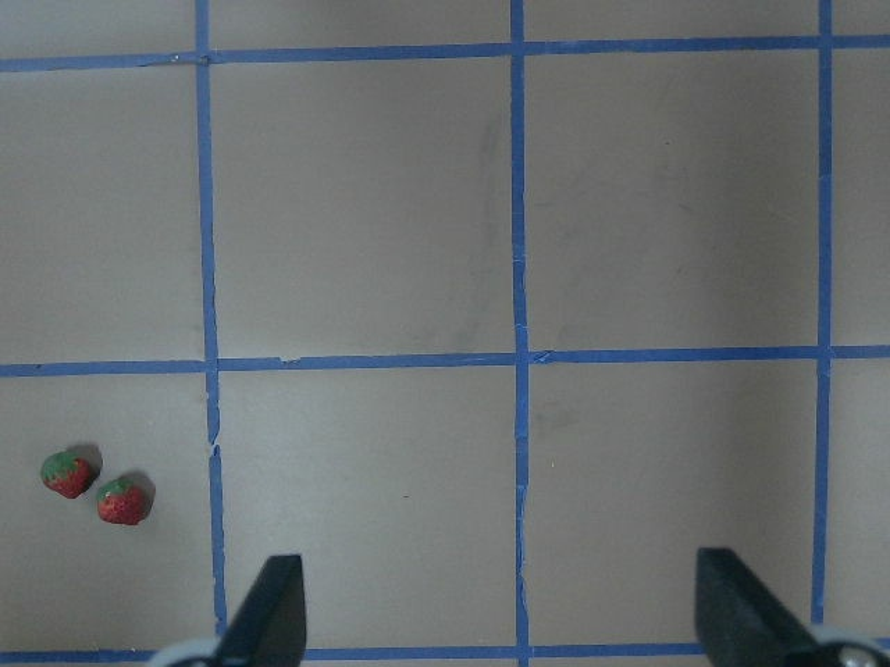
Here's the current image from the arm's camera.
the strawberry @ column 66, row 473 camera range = 19.0 inches
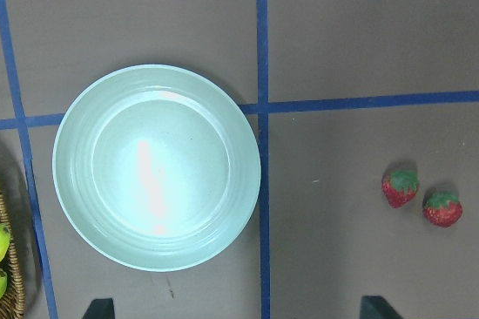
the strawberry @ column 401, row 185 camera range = 14.7 inches
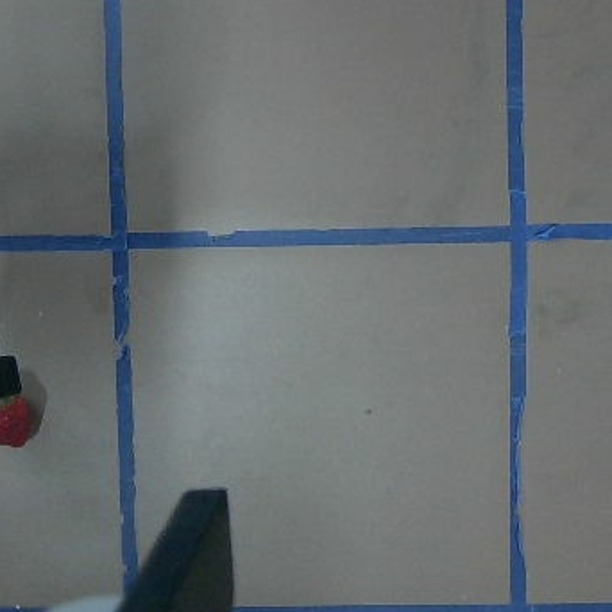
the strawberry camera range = 19.1 inches
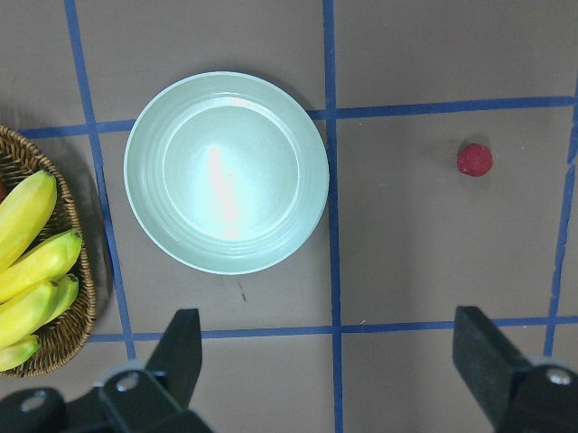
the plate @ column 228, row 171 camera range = 16.5 inches
